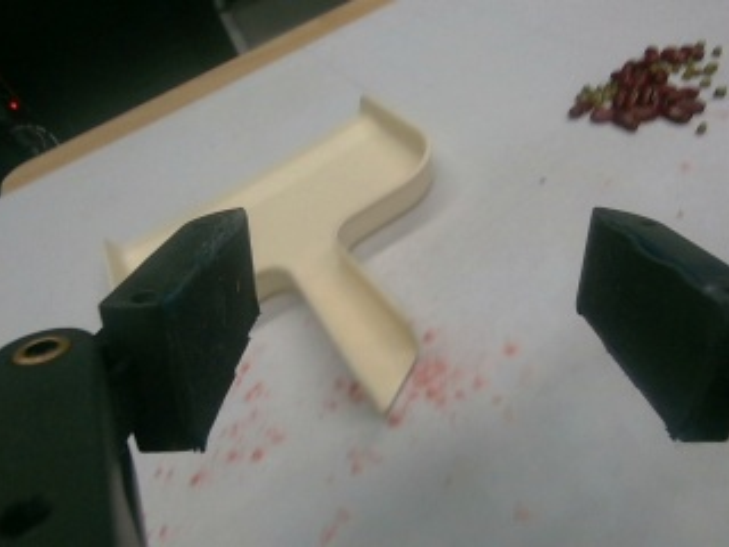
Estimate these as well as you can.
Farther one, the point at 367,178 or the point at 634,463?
Farther: the point at 367,178

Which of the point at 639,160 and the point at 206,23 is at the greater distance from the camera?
My answer is the point at 206,23.

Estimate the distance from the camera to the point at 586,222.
It's about 21.3 cm away.

